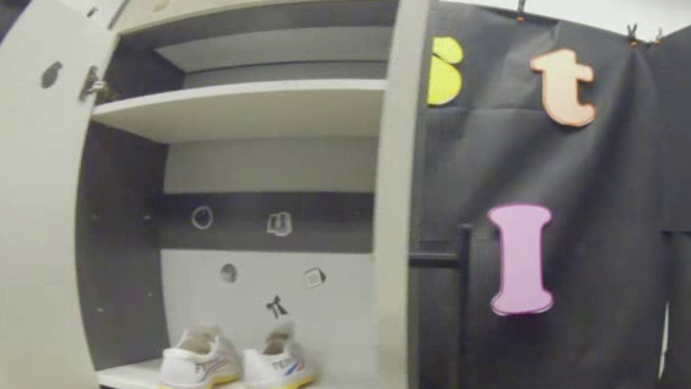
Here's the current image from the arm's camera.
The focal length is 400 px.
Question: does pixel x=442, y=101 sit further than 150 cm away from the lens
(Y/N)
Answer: N.

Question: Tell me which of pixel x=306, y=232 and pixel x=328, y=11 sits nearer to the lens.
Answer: Pixel x=328, y=11.

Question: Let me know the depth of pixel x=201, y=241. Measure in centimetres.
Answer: About 76.6 cm.

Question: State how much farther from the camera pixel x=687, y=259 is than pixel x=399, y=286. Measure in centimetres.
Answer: About 52.5 cm.

